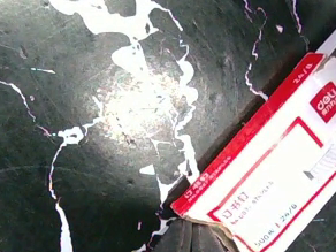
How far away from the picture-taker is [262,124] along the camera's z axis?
0.141 metres

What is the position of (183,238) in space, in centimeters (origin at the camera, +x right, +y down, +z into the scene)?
(0.4, 3.1, 12.0)

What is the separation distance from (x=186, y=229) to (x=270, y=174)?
0.033m

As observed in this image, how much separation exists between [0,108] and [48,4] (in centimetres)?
3.0

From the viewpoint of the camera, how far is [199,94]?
14.2cm

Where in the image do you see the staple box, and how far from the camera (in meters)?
[281, 180], 0.143 meters

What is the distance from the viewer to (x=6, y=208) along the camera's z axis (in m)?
0.129

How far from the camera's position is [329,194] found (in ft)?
0.490

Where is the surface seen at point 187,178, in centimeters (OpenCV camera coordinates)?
(0.6, 1.7, 14.6)

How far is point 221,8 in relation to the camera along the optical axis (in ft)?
0.458

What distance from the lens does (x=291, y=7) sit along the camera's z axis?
0.147 m

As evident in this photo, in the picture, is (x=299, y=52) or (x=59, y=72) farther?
(x=299, y=52)

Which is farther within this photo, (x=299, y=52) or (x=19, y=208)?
(x=299, y=52)

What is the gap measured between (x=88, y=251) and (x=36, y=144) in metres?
0.037

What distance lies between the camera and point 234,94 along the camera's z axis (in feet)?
0.478

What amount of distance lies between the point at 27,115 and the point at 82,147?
18mm

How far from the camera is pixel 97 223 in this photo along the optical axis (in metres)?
0.138
